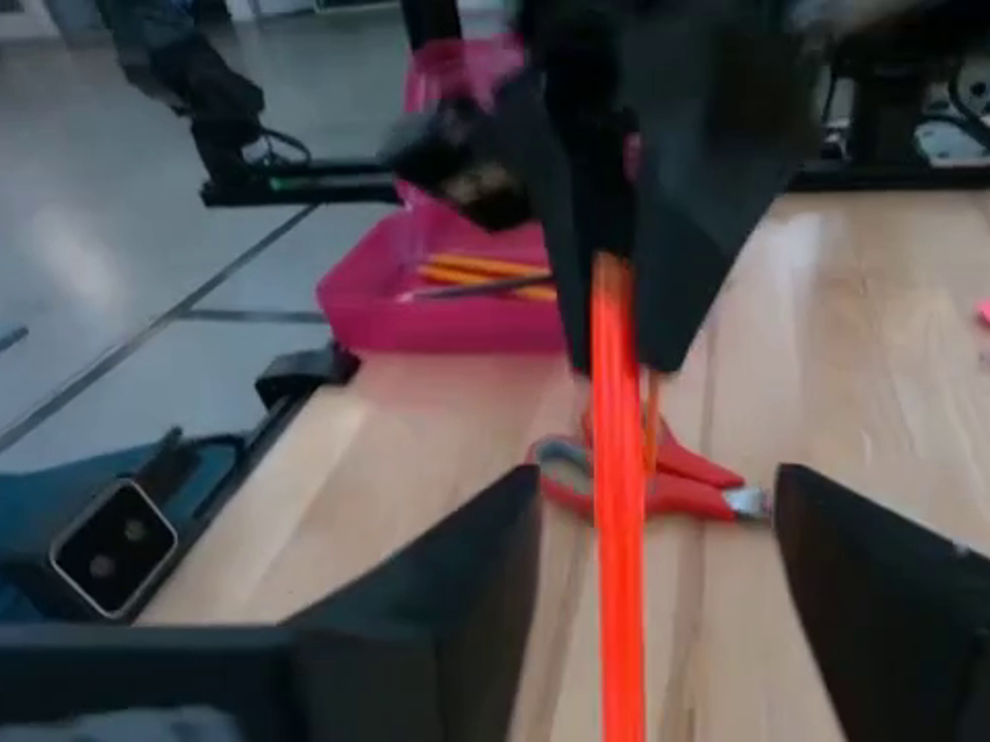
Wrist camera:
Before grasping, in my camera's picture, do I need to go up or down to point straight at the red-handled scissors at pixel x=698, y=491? down
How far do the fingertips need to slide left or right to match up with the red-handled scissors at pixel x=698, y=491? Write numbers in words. right: four centimetres
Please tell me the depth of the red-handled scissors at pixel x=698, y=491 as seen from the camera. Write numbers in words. twenty-nine centimetres
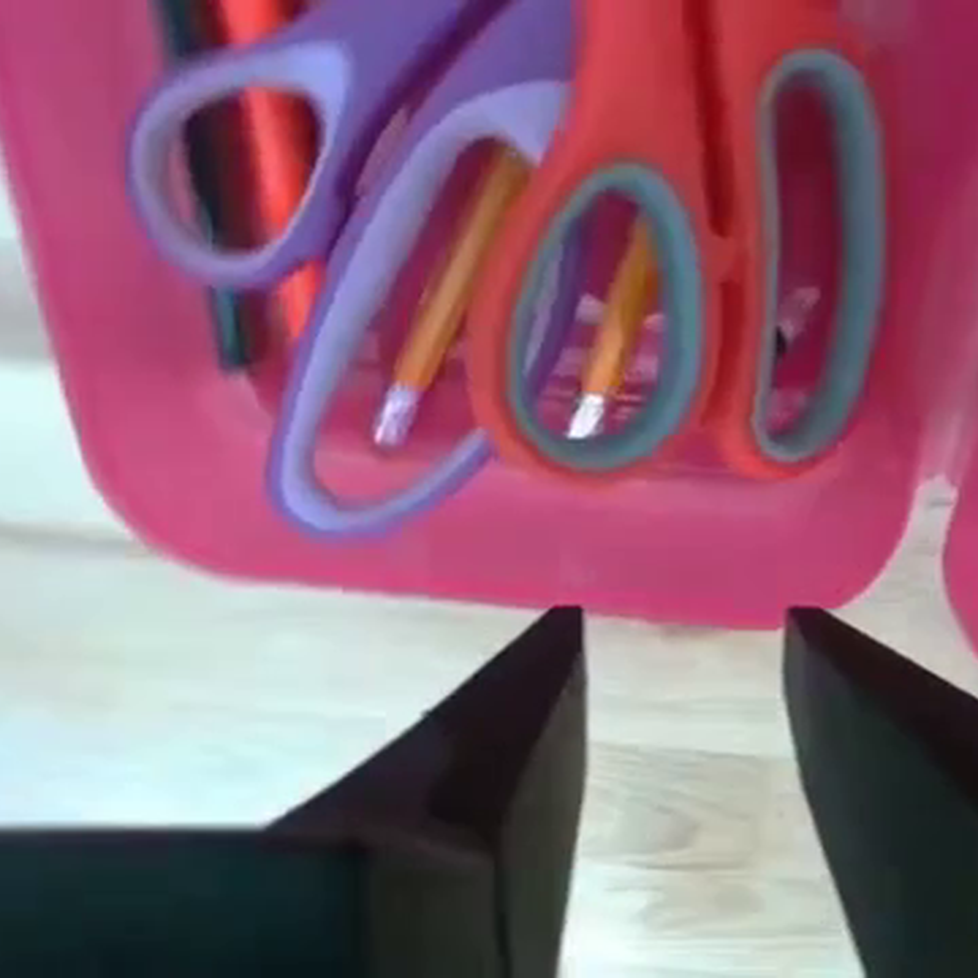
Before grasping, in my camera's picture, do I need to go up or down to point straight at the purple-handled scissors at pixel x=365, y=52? up
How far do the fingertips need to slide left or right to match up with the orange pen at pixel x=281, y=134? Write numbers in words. left: six centimetres
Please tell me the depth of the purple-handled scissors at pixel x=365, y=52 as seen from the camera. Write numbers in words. thirteen centimetres
